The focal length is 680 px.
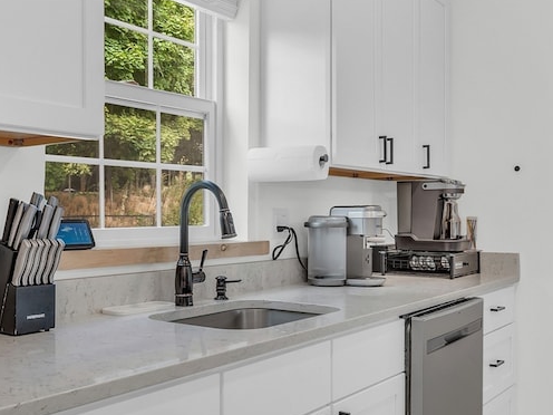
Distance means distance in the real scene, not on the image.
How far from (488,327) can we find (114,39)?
6.41ft

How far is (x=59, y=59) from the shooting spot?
1.57m

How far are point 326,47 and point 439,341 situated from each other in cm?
115

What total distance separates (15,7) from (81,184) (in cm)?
80

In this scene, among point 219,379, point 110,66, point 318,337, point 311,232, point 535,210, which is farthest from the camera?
point 535,210

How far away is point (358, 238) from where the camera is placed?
9.14 feet

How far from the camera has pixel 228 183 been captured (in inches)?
106

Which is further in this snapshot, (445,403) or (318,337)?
(445,403)

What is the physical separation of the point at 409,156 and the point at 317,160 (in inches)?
31.7

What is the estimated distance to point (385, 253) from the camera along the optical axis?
3092 millimetres

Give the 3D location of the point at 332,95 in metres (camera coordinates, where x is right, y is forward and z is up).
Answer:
(0.21, 2.59, 0.42)

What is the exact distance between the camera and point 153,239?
240 centimetres

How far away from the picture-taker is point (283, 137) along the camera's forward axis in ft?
8.73

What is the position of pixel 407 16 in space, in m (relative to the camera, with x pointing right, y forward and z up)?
(0.59, 3.12, 0.87)

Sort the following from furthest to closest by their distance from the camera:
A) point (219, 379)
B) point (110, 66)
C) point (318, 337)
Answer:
point (110, 66), point (318, 337), point (219, 379)

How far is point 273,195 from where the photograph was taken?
2773 millimetres

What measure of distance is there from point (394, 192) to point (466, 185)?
0.38m

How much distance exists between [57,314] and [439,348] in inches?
51.7

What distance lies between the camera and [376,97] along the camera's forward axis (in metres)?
2.86

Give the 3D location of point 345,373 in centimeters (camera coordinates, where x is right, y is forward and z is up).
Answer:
(19, 192, -47)

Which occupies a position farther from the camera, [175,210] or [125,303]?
[175,210]

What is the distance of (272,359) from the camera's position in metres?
1.64
